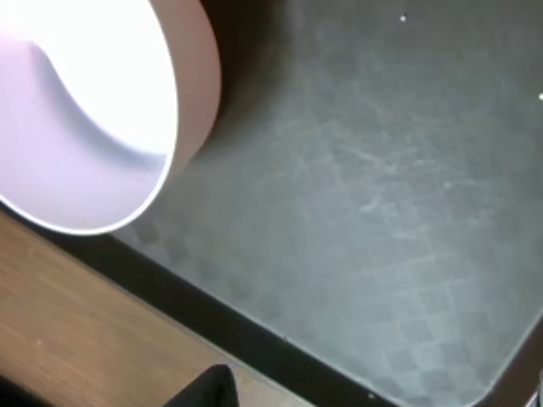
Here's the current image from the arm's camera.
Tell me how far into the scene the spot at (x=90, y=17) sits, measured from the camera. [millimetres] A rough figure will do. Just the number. 268
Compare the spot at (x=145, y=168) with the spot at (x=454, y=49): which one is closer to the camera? spot at (x=454, y=49)
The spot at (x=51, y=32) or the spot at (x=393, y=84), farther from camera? spot at (x=51, y=32)
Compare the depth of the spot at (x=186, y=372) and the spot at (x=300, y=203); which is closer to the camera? spot at (x=300, y=203)
